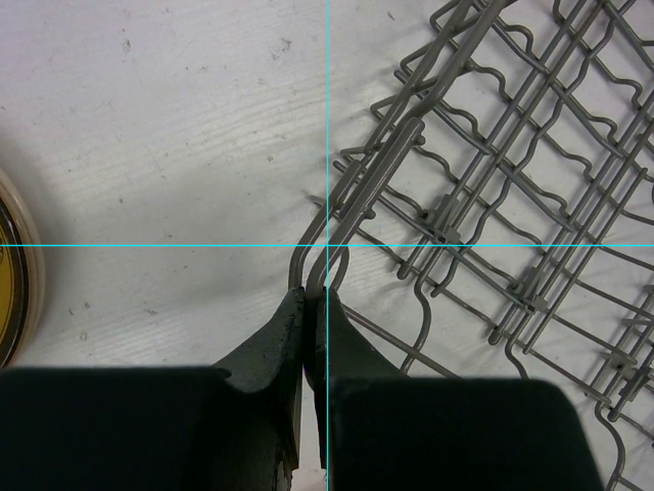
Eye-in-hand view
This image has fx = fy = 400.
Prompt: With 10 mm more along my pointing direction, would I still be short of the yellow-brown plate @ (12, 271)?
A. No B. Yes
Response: B. Yes

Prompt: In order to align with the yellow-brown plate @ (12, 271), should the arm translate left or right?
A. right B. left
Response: B. left

